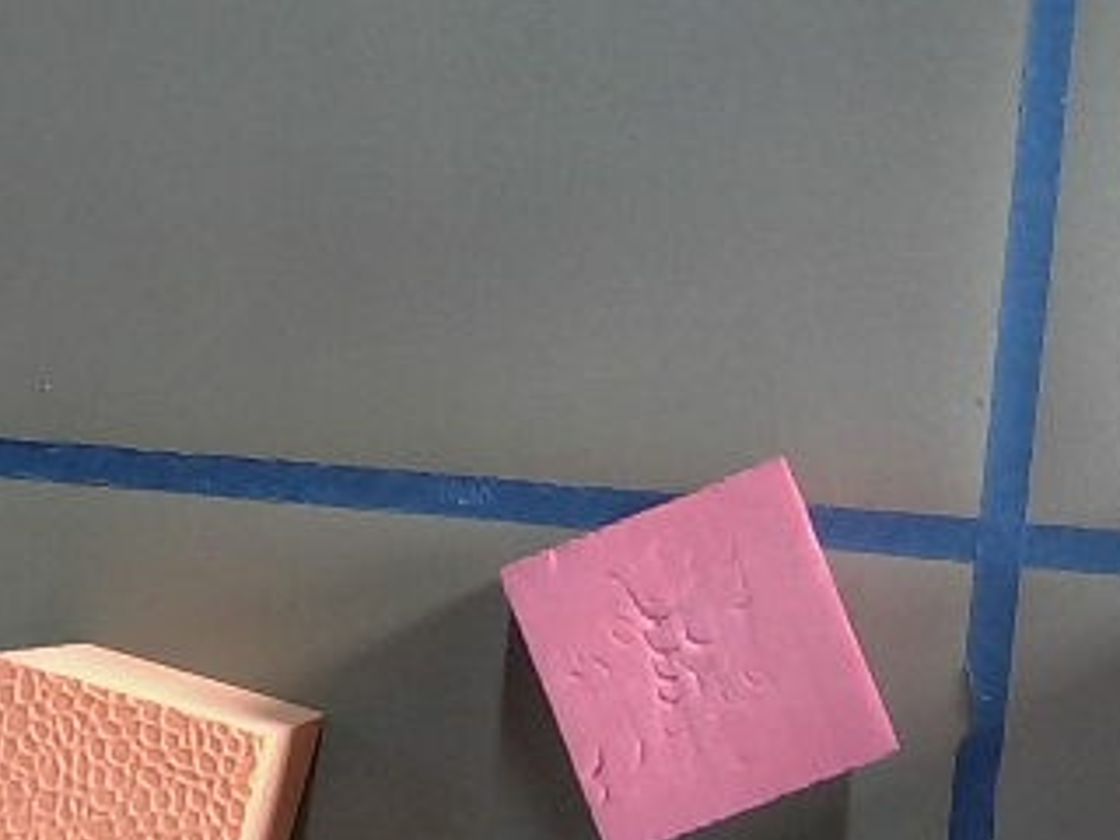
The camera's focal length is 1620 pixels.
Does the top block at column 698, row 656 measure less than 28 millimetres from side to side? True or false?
false
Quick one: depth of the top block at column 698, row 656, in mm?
approx. 313 millimetres
